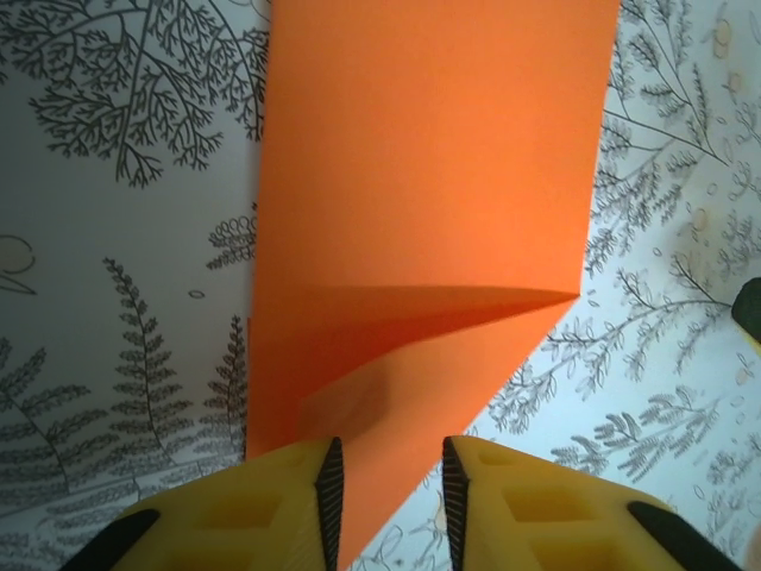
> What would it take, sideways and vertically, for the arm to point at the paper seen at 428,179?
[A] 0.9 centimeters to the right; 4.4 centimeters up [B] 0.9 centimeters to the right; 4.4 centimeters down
[A] 0.9 centimeters to the right; 4.4 centimeters up
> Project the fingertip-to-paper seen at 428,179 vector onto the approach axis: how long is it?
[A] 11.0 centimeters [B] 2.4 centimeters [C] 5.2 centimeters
[C] 5.2 centimeters
